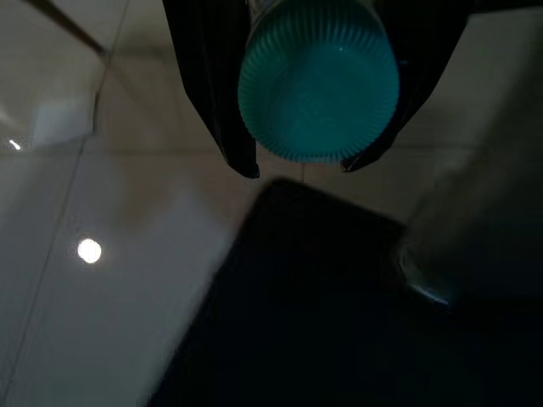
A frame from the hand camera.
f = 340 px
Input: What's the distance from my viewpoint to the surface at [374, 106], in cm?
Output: 7.2 centimetres
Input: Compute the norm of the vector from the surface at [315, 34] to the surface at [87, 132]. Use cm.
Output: 96.7 centimetres
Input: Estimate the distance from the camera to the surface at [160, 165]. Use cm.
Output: 79.1 centimetres
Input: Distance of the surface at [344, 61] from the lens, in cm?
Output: 6.4 centimetres
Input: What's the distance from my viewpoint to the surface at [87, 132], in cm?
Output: 87.8 centimetres
